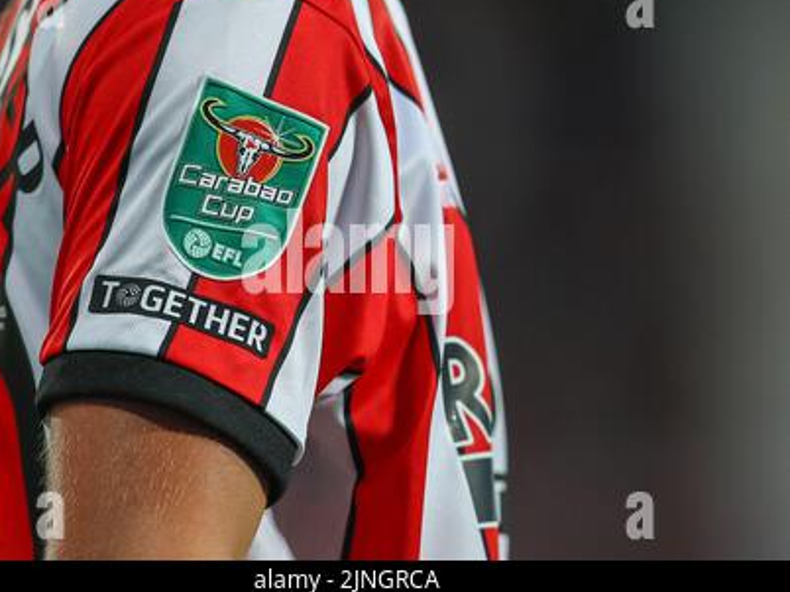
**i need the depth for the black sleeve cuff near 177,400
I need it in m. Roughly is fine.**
0.86 m.

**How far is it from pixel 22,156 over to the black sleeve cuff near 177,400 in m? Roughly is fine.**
0.22 m.

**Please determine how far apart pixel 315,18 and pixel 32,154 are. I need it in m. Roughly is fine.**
0.18 m.

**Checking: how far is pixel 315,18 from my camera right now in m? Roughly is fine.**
0.95 m.

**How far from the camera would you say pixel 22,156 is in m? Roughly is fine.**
1.01 m.

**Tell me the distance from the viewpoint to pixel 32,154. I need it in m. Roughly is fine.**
1.00 m.

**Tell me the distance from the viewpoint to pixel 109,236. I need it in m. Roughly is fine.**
0.89 m.

